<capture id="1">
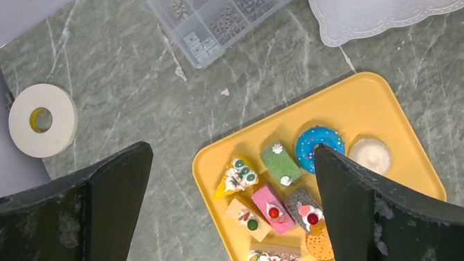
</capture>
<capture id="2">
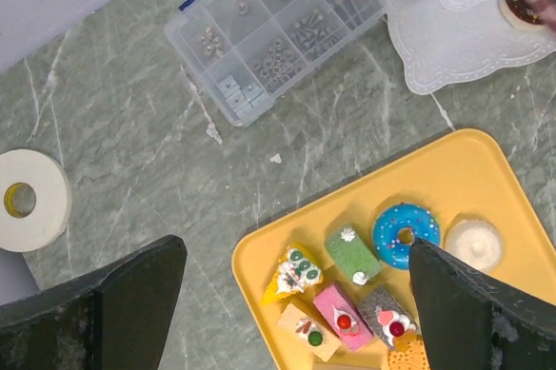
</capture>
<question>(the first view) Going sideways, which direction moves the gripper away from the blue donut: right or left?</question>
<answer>left</answer>
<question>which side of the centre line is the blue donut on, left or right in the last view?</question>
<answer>right</answer>
